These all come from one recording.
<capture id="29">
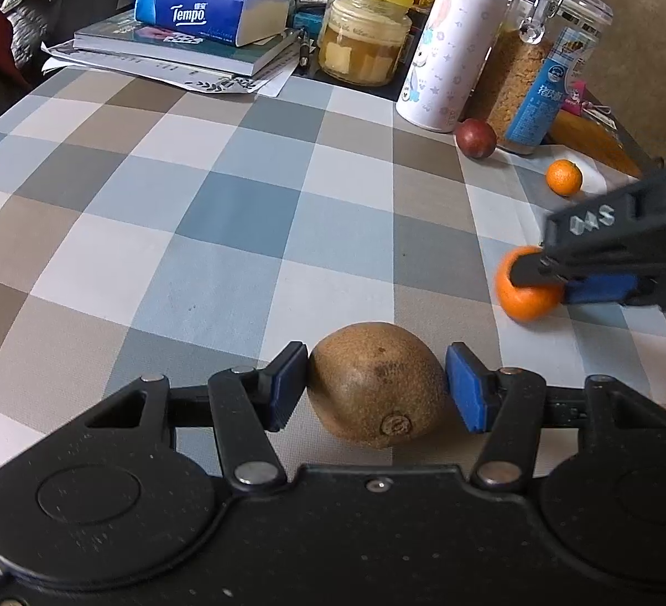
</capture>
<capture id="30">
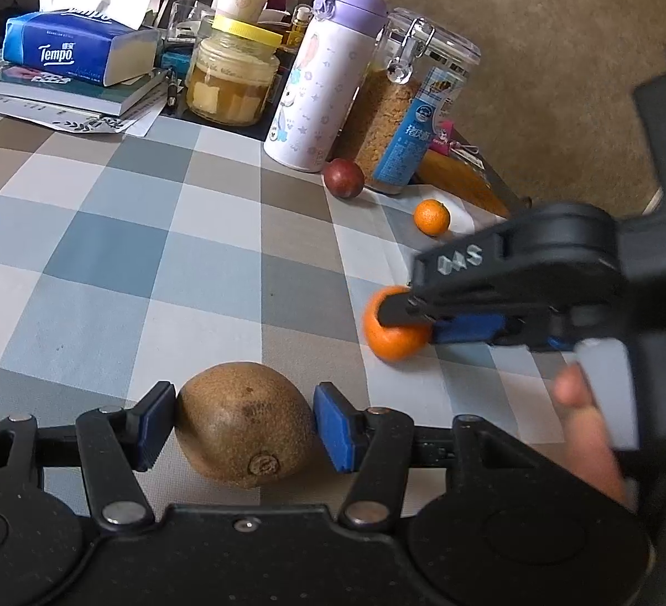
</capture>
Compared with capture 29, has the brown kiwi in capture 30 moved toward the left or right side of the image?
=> left
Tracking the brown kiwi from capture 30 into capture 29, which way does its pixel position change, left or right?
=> right
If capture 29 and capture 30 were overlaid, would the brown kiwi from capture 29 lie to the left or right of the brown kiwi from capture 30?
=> right
